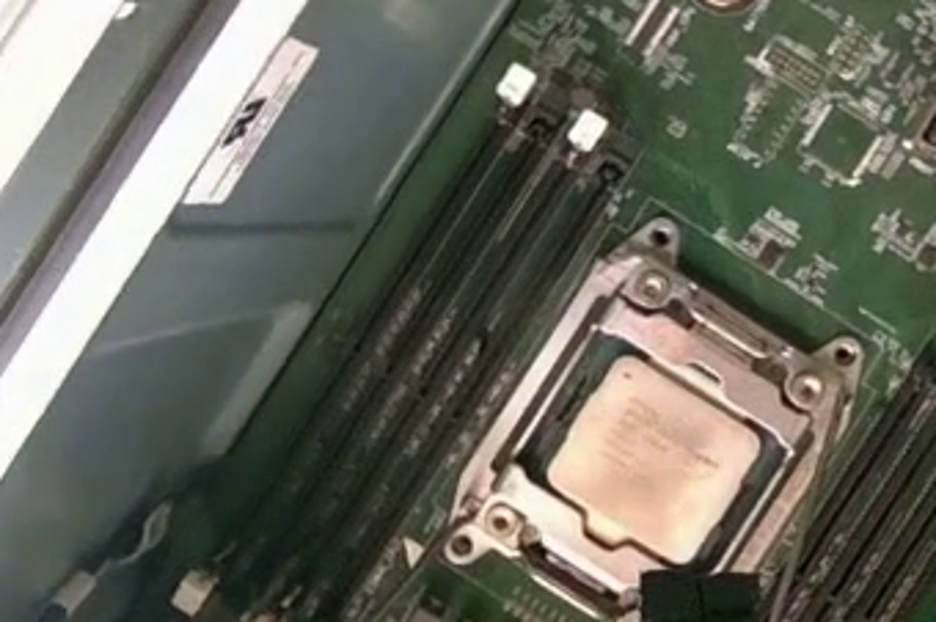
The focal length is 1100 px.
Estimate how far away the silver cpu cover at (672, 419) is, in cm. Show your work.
Real size: about 8.2 cm
Endpoints: (562, 591), (741, 314)
Size in pixels = sqrt((741 - 562)^2 + (591 - 314)^2) = 330 px
Distance from the camera = focal length * real size / size in pixels = 1100 * 8.2 / 330 = 27.3 cm
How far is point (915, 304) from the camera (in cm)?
27.9
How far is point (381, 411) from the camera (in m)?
0.278
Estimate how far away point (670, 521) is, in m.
0.270
